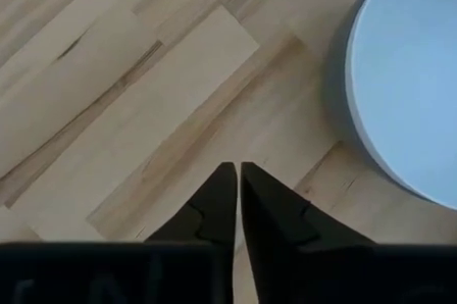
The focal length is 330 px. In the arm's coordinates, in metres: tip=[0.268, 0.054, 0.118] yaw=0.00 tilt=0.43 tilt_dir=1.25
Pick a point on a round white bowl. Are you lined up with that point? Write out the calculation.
Round white bowl: at (440, 59)
Going straight down, the gripper lands at: (199, 160)
Offset right in the picture ≈ 0.140 m
Offset up in the picture ≈ 0.062 m
Picture right, in the arm's axes = (cos(yaw), sin(yaw)) = (cos(0.00), sin(0.00)) = (1.000, 0.000)
Picture up, in the arm's axes = (-sin(yaw), cos(yaw)) = (0.000, 1.000)
Move = offset right × picture right + offset up × picture up = 0.140 × (1.000, 0.000) + 0.062 × (0.000, 1.000) = (0.140, 0.062) m
New position = tip + move = (0.268, 0.054) + (0.140, 0.062) = (0.408, 0.116) m
Distance to move = √(0.140² + 0.062²) = 0.153 m
Lined up (within 0.02 m)? 0.153 ≥ 0.02, so no
